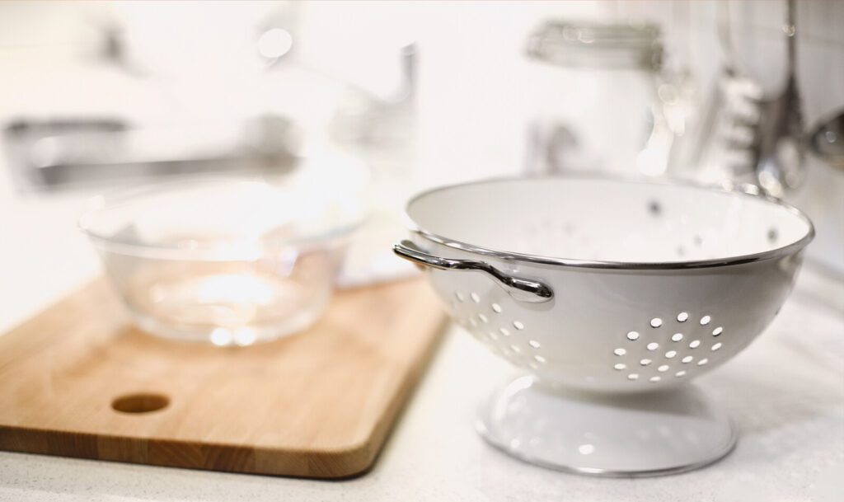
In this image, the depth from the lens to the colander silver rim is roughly 0.75 m.
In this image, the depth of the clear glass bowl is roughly 1.02 m.
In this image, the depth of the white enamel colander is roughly 0.77 m.
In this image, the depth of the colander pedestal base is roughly 0.83 m.
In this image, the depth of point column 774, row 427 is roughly 0.88 m.
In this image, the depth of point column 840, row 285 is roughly 1.09 m.
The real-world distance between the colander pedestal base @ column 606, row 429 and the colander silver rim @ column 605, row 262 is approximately 0.13 m.
